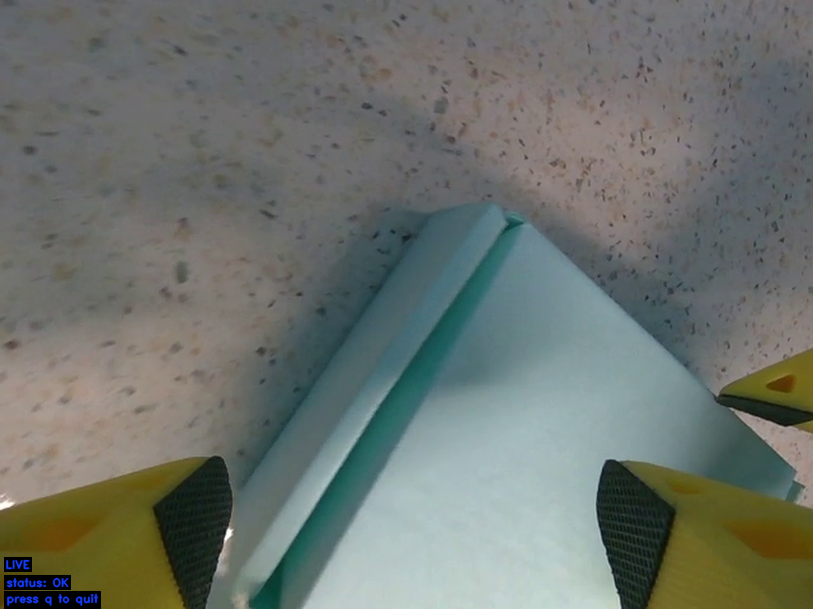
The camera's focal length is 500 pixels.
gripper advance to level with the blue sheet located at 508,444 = 2.2 cm
